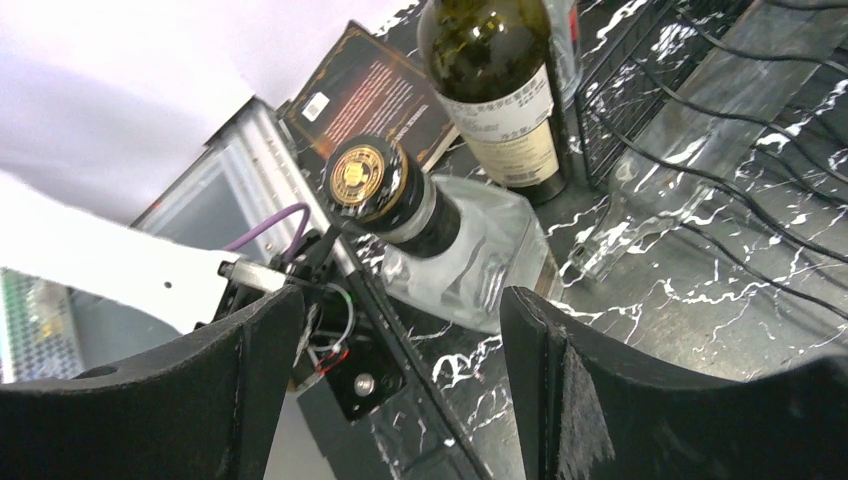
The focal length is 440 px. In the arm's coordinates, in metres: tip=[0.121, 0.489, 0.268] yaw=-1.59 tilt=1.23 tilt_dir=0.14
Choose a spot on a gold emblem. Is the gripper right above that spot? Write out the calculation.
Gold emblem: at (360, 167)
Spot straight below the gripper: (530, 350)
Gap right in the picture ≈ 0.002 m
Gap up in the picture ≈ 0.032 m
Picture right, in the arm's axes = (cos(yaw), sin(yaw)) = (cos(-1.59), sin(-1.59)) = (-0.019, -1.000)
Picture up, in the arm's axes = (-sin(yaw), cos(yaw)) = (1.000, -0.019)
Move = gap right · picture right + gap up · picture up = 0.002 · (-0.019, -1.000) + 0.032 · (1.000, -0.019) = (0.032, -0.003) m
Goal = tip + move = (0.121, 0.489) + (0.032, -0.003) = (0.153, 0.486) m
Distance to move = √(0.032² + (-0.003)²) = 0.032 m
Lined up (within 0.02 m)? 0.032 ≥ 0.02, so no
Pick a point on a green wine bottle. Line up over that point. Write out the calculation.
Green wine bottle: at (484, 37)
Spot straight below the gripper: (530, 350)
Gap right in the picture ≈ 0.027 m, ignoring height (the point only appears left of the landing spot because of the viewpoint)
Gap up in the picture ≈ 0.133 m
Picture right, in the arm's axes = (cos(yaw), sin(yaw)) = (cos(-1.59), sin(-1.59)) = (-0.019, -1.000)
Picture up, in the arm's axes = (-sin(yaw), cos(yaw)) = (1.000, -0.019)
Move = gap right · picture right + gap up · picture up = 0.027 · (-0.019, -1.000) + 0.133 · (1.000, -0.019) = (0.132, -0.030) m
Goal = tip + move = (0.121, 0.489) + (0.132, -0.030) = (0.253, 0.459) m
Distance to move = √(0.132² + (-0.030)²) = 0.135 m
Lined up already (within 0.02 m)? 0.135 ≥ 0.02, so no
